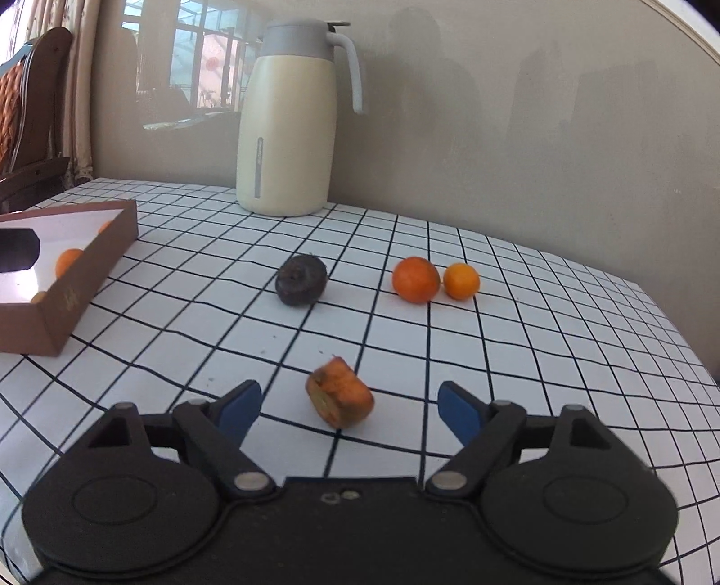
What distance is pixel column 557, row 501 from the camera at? Relative to the camera, pixel column 557, row 501 sits at a depth of 0.045 meters.
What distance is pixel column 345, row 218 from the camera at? Relative to the camera, pixel column 345, row 218 sits at a depth of 0.457 meters.
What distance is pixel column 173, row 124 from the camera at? Relative to the camera, pixel column 173, row 124 sits at a depth of 0.510 meters.
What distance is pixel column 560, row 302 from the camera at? Relative to the camera, pixel column 560, row 302 sits at a depth of 0.342 meters.
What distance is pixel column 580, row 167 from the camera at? Relative to the camera, pixel column 580, row 167 sits at a depth of 0.413 meters.
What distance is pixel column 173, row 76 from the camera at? Relative to the camera, pixel column 173, row 76 sits at a depth of 0.458 meters.
